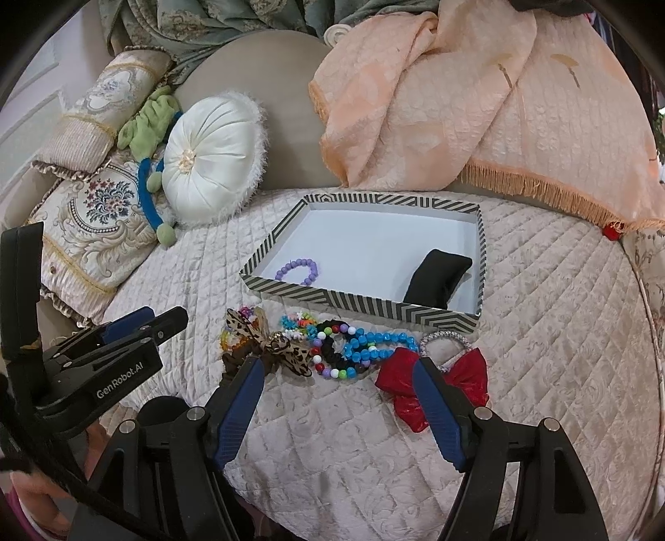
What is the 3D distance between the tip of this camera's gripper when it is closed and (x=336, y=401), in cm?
13.4

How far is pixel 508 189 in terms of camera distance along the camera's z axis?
1.243ft

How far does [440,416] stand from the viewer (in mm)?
79

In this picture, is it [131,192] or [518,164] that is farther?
[131,192]

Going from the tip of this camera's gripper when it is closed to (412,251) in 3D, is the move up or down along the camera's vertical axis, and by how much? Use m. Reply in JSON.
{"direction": "up", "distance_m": 0.100}

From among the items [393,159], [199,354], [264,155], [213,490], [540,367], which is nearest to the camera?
[213,490]

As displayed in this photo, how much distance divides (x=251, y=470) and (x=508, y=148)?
608 millimetres

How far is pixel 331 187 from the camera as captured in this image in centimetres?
60.1

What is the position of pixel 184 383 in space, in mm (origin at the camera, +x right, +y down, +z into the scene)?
(-213, 125, 304)

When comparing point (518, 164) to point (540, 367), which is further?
point (518, 164)

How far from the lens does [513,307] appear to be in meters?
0.26

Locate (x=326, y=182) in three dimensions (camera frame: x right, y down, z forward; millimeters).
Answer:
(-20, -289, 613)

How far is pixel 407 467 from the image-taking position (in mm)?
185

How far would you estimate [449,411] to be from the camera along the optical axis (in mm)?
74

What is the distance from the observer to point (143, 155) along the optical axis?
0.58 meters

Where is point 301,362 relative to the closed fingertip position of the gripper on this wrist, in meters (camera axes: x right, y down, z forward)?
(-0.033, 0.030, 0.117)

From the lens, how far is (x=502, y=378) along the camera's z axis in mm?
214

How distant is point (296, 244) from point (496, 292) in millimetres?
328

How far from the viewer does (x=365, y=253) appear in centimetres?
38.2

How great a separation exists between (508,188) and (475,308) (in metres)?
0.30

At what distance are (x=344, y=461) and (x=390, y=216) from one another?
38.3 cm

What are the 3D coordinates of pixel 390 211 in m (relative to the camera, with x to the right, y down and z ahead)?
(0.100, -0.151, 0.437)

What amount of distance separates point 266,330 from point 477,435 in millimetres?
297

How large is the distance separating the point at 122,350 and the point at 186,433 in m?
0.08

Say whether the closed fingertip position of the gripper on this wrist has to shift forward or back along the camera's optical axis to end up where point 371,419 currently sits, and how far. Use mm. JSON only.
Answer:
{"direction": "forward", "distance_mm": 94}

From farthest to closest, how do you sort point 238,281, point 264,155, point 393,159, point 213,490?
point 264,155
point 393,159
point 238,281
point 213,490
